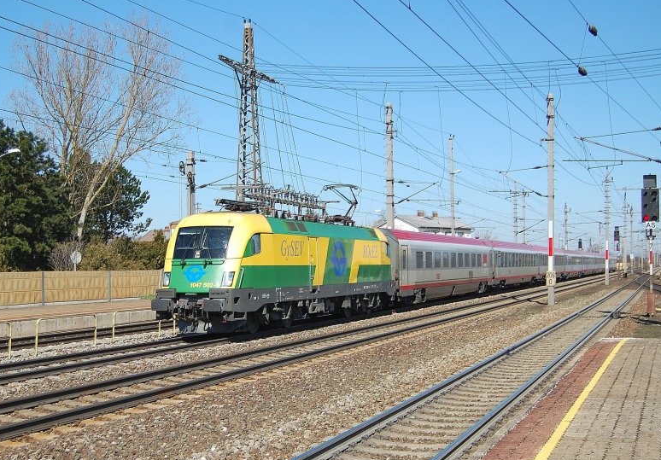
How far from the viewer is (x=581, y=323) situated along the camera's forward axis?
23213 mm

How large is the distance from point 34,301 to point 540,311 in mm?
23113

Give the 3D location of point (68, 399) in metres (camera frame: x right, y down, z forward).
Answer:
(-4.16, 2.70, 10.71)

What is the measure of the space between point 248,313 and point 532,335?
310 inches

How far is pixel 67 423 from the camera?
9182 millimetres

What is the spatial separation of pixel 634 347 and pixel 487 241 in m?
25.3

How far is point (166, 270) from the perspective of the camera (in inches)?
706

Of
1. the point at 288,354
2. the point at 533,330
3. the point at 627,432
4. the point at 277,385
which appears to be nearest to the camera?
the point at 627,432

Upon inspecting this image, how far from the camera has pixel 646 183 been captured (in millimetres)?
21930

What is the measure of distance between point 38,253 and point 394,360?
3269 centimetres

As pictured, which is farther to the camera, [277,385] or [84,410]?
[277,385]

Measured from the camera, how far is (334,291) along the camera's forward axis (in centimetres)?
2213

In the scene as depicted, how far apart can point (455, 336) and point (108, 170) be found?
31702mm

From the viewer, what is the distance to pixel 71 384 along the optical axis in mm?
11984

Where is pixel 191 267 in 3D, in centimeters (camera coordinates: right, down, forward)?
(-358, 97, 1743)

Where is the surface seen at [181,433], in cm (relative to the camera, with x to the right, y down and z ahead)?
(-192, 263, 870)

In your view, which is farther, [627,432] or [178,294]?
[178,294]

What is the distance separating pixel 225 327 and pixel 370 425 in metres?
9.43

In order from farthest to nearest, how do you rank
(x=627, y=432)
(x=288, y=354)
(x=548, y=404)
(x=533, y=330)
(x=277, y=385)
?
1. (x=533, y=330)
2. (x=288, y=354)
3. (x=277, y=385)
4. (x=548, y=404)
5. (x=627, y=432)

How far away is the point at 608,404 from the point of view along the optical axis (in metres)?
9.95

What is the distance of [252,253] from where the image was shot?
17.5 meters

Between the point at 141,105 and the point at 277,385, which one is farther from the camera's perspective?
the point at 141,105

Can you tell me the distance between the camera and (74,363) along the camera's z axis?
14.2 metres
